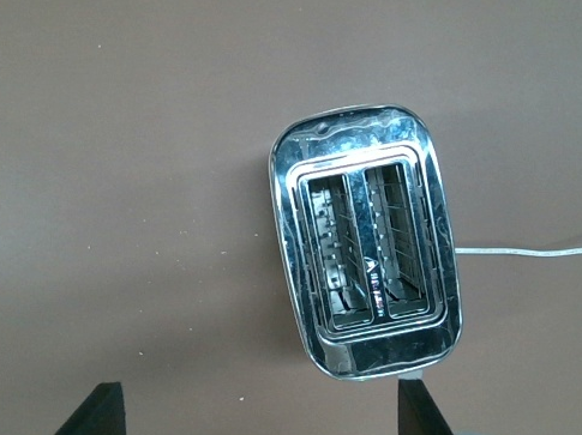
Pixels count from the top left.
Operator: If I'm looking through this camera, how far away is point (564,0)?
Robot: 22.9 inches
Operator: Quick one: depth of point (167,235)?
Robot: 23.6 inches
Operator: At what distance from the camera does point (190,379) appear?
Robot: 23.9 inches
